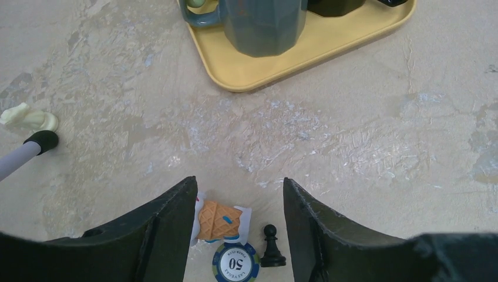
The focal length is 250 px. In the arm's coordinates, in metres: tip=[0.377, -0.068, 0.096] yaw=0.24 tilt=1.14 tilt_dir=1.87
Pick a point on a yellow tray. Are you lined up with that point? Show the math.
Yellow tray: pixel (241, 73)
Spot straight below the gripper: (253, 197)
Offset right in the picture ≈ -0.011 m
Offset up in the picture ≈ 0.122 m
Picture right, in the arm's axes = (cos(yaw), sin(yaw)) = (cos(0.24), sin(0.24)) = (0.971, 0.238)
Picture up, in the arm's axes = (-sin(yaw), cos(yaw)) = (-0.238, 0.971)
Move = offset right · picture right + offset up · picture up = -0.011 · (0.971, 0.238) + 0.122 · (-0.238, 0.971) = (-0.040, 0.116) m
Goal = tip + move = (0.377, -0.068) + (-0.040, 0.116) = (0.337, 0.048) m
Length of the move = √((-0.040)² + 0.116²) = 0.123 m
Lined up (within 0.02 m)? 0.123 ≥ 0.02, so no
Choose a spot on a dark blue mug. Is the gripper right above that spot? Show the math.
Dark blue mug: pixel (263, 23)
Spot straight below the gripper: (253, 197)
Offset right in the picture ≈ 0.015 m
Offset up in the picture ≈ 0.141 m
Picture right, in the arm's axes = (cos(yaw), sin(yaw)) = (cos(0.24), sin(0.24)) = (0.971, 0.238)
Picture up, in the arm's axes = (-sin(yaw), cos(yaw)) = (-0.238, 0.971)
Move = offset right · picture right + offset up · picture up = 0.015 · (0.971, 0.238) + 0.141 · (-0.238, 0.971) = (-0.019, 0.140) m
Goal = tip + move = (0.377, -0.068) + (-0.019, 0.140) = (0.358, 0.072) m
Length of the move = √((-0.019)² + 0.140²) = 0.141 m
Lined up (within 0.02 m)? 0.141 ≥ 0.02, so no
